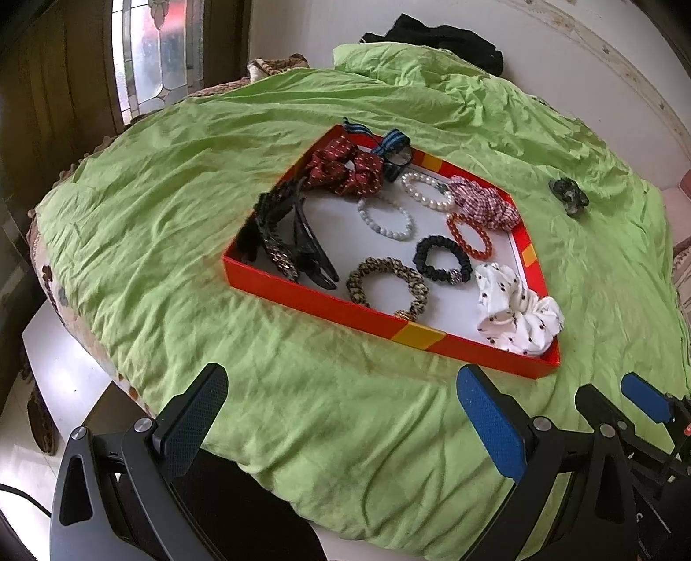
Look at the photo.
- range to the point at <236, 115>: 324 mm
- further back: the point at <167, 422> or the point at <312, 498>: the point at <312, 498>
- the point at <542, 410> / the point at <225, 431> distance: 230 mm
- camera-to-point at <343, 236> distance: 223 mm
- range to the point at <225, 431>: 124 mm
